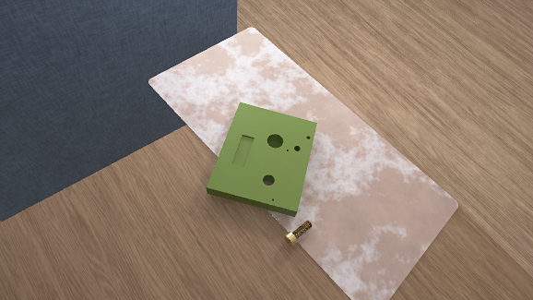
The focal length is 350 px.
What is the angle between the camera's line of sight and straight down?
Roughly 30 deg.
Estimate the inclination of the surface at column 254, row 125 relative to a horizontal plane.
Roughly 0 deg.
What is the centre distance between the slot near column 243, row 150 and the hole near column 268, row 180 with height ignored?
Roughly 8.3 cm.
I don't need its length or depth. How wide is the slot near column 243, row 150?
Roughly 2.6 cm.
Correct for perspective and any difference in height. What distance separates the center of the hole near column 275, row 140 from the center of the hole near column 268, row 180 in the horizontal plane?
Roughly 9.1 cm.
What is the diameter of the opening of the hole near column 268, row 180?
Roughly 2.3 cm.
